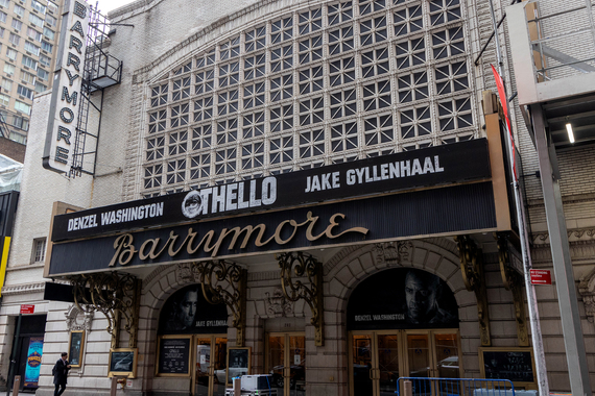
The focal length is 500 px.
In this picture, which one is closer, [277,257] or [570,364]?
[570,364]

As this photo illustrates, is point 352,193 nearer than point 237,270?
Yes

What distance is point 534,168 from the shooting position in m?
14.9

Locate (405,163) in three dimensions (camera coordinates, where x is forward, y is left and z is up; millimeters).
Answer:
(12829, -2782, 900)

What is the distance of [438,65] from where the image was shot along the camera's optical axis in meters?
17.5

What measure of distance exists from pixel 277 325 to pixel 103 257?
663cm

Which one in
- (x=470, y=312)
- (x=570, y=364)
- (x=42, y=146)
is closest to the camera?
(x=570, y=364)

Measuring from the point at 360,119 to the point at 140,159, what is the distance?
10921mm

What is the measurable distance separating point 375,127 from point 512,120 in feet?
15.3

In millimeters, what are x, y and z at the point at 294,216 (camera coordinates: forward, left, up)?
(14232, 71, -519)

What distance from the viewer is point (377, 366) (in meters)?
16.3

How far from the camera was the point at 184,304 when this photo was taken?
21102 mm

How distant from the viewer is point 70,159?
2352 cm

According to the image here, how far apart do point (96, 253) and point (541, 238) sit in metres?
14.8

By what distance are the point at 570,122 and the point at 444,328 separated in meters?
7.12

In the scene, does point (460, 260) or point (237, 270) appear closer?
point (460, 260)

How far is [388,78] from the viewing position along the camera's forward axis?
1828 cm

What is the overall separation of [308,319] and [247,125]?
851 cm

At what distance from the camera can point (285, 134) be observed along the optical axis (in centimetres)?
1991

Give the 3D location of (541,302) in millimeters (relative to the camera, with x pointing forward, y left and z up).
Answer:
(13765, -6833, -2940)

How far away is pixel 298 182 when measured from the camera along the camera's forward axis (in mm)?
14371

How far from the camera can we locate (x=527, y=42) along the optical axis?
11.2m

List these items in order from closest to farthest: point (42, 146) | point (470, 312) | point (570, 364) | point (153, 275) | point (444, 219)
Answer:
point (570, 364), point (444, 219), point (470, 312), point (153, 275), point (42, 146)
